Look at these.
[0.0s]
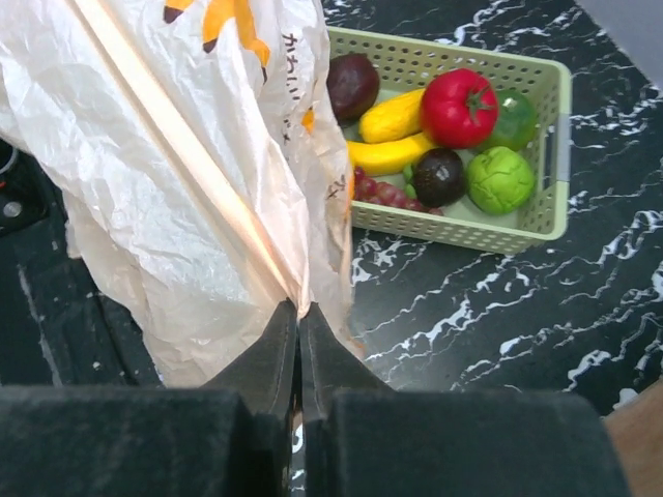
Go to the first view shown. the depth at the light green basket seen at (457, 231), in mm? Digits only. 463
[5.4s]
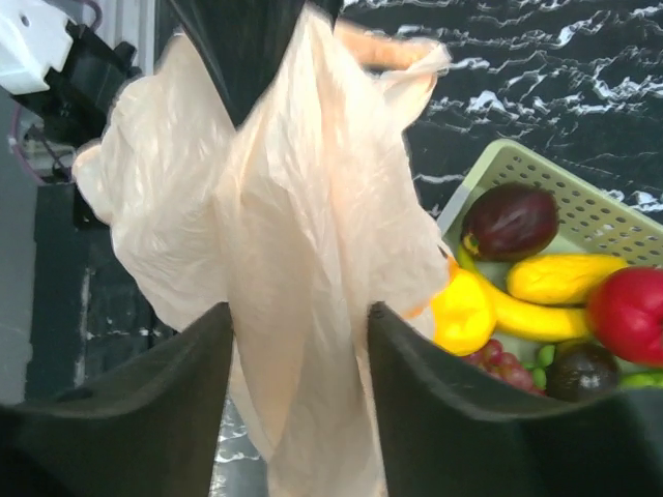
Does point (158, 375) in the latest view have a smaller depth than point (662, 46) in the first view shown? yes
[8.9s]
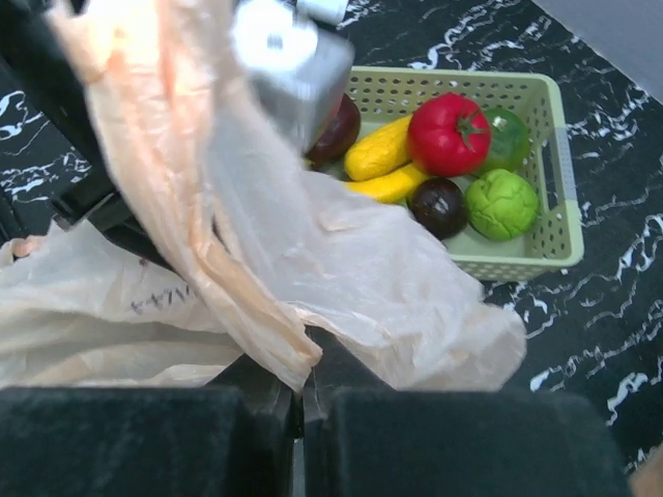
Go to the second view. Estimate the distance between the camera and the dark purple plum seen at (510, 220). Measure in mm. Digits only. 409
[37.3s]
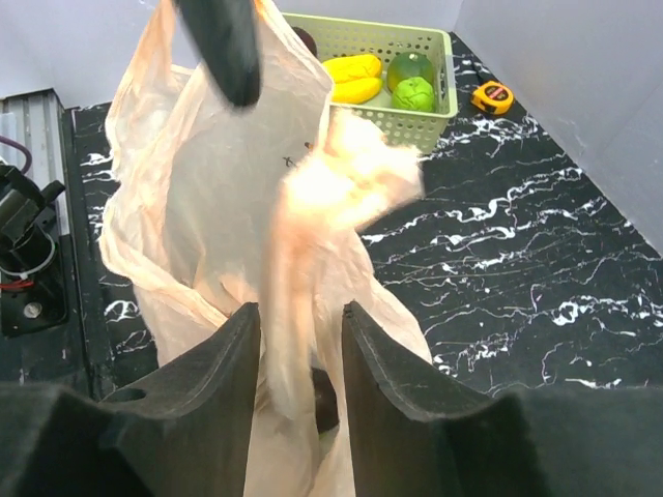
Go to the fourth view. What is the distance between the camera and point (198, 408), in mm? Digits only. 67
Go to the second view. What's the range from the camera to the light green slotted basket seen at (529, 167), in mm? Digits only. 426
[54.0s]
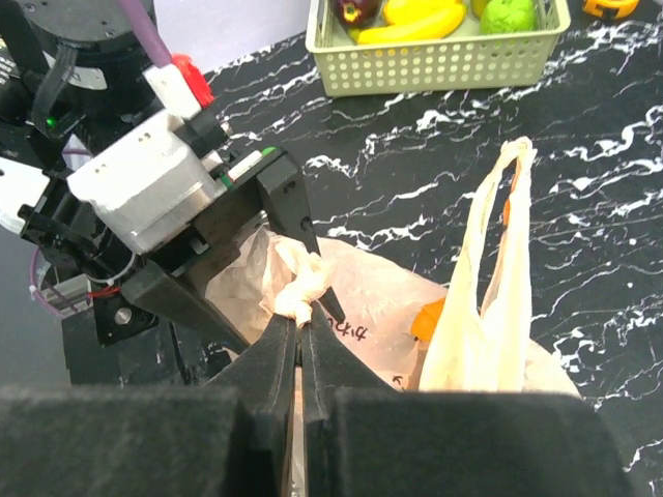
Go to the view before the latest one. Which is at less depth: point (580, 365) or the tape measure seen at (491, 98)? point (580, 365)
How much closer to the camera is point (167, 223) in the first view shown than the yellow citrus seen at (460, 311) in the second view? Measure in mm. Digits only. 199
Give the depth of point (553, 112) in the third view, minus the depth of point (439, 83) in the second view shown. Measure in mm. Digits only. -69
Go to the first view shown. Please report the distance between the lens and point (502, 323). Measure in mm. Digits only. 494
